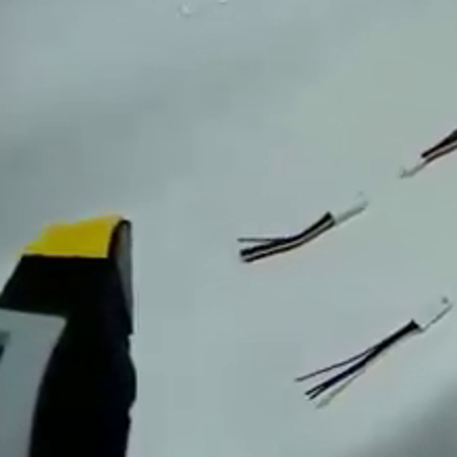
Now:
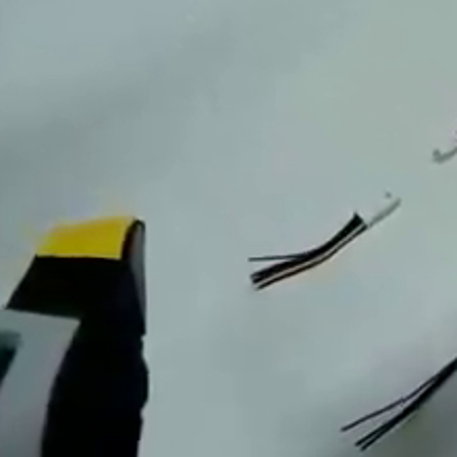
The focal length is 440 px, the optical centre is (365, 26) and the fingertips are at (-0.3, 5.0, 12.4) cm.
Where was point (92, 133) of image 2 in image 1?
[111, 134]
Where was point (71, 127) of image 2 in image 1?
[93, 128]
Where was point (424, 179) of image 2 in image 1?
[390, 189]
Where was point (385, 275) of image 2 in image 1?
[348, 264]
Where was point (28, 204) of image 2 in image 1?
[43, 189]
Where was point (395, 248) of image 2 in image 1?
[359, 243]
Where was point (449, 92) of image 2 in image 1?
[421, 120]
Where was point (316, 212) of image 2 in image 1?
[298, 207]
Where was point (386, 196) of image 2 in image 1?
[358, 195]
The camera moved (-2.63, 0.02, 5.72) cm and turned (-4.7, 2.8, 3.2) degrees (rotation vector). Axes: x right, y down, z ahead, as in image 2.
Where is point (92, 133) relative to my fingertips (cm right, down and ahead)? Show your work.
In image 1: (111, 134)
Lens distortion: too large to triangulate
Depth ≈ 25.9 cm
Right of the camera ≈ -19.2 cm
Down from the camera ≈ 7.5 cm
Offset = (right, down, depth) - fingertips = (-19.2, 7.5, 25.9) - (-0.3, 5.0, 12.4) = (-18.9, 2.5, 13.5) cm
Between the fingers? no
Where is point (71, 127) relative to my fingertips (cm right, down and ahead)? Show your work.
In image 1: (93, 128)
Lens distortion: too large to triangulate
Depth ≈ 26.3 cm
Right of the camera ≈ -21.5 cm
Down from the camera ≈ 7.4 cm
Offset = (right, down, depth) - fingertips = (-21.5, 7.4, 26.3) - (-0.3, 5.0, 12.4) = (-21.2, 2.4, 13.9) cm
Between the fingers? no
